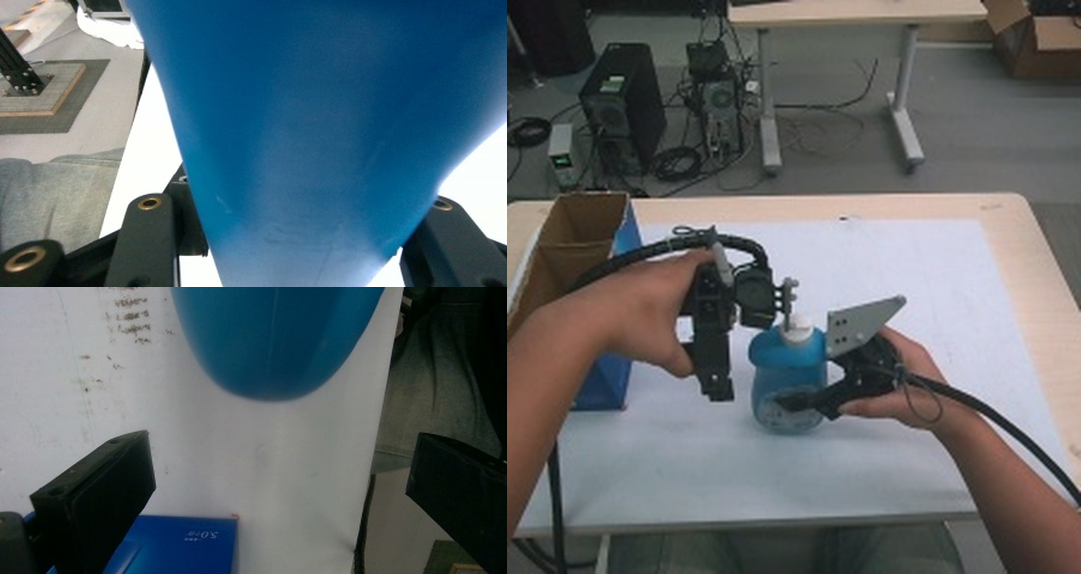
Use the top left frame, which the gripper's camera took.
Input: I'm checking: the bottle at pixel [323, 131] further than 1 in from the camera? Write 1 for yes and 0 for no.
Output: 1
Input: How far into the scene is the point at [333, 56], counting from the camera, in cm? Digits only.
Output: 3.4
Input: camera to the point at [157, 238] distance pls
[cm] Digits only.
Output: 6.1
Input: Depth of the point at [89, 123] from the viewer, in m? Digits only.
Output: 1.153
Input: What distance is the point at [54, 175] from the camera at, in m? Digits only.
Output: 0.319
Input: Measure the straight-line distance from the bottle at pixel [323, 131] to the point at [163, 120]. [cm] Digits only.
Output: 24.7
